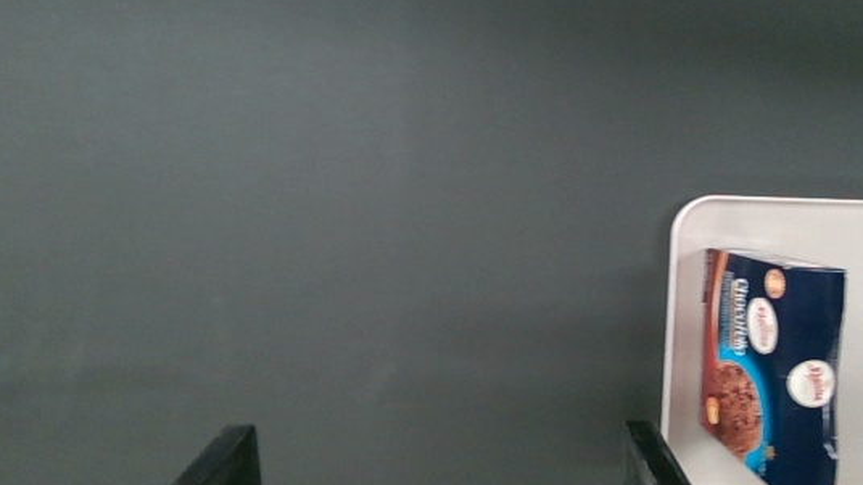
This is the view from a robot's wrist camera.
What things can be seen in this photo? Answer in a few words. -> A cookie box, a white tray, dark gripper tips and a grey surface
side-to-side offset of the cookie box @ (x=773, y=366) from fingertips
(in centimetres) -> right 21
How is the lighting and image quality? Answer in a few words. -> Dim, slightly soft and grainy
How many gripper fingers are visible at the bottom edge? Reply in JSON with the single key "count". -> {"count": 2}
